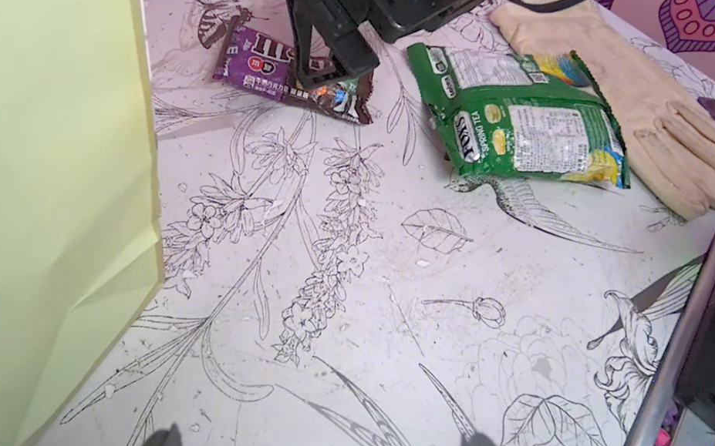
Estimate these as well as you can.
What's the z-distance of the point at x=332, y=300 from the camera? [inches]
12.7 in
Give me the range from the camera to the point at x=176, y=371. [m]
0.280 m
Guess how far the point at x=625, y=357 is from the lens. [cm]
35.9 cm
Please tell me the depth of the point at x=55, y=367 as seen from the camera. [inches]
8.9 in
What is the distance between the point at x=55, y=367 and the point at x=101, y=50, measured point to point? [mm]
143 mm
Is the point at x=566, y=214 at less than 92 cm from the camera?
yes
